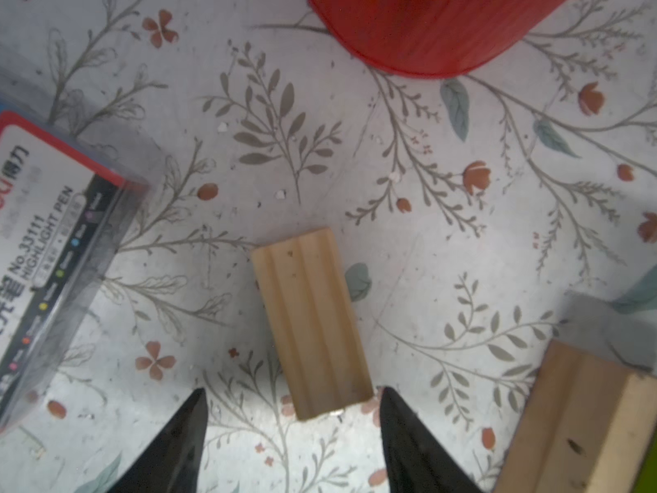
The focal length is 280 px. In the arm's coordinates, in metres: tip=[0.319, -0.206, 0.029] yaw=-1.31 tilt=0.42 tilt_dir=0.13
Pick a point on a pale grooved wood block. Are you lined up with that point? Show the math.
Pale grooved wood block: pixel (299, 264)
Going straight down, the gripper lands at: (290, 401)
Error right in the image ≈ 0.003 m
Error up in the image ≈ 0.045 m
Image right, in the arm's axes = (cos(yaw), sin(yaw)) = (cos(-1.31), sin(-1.31)) = (0.258, -0.966)
Image up, in the arm's axes = (-sin(yaw), cos(yaw)) = (0.966, 0.258)
Move = error right × image right + error up × image up = 0.003 × (0.258, -0.966) + 0.045 × (0.966, 0.258) = (0.044, 0.009) m
Goal = tip + move = (0.319, -0.206) + (0.044, 0.009) = (0.363, -0.197) m
Length of the move = √(0.044² + 0.009²) = 0.045 m
Lined up (within 0.02 m)? 0.045 ≥ 0.02, so no
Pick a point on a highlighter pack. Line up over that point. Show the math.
Highlighter pack: pixel (17, 213)
Going straight down, the gripper lands at: (290, 401)
Error right in the image ≈ -0.084 m
Error up in the image ≈ 0.061 m
Image right, in the arm's axes = (cos(yaw), sin(yaw)) = (cos(-1.31), sin(-1.31)) = (0.258, -0.966)
Image up, in the arm's axes = (-sin(yaw), cos(yaw)) = (0.966, 0.258)
Move = error right × image right + error up × image up = -0.084 × (0.258, -0.966) + 0.061 × (0.966, 0.258) = (0.037, 0.097) m
Goal = tip + move = (0.319, -0.206) + (0.037, 0.097) = (0.356, -0.109) m
Length of the move = √(0.037² + 0.097²) = 0.104 m
Already lined up (within 0.02 m)? 0.104 ≥ 0.02, so no
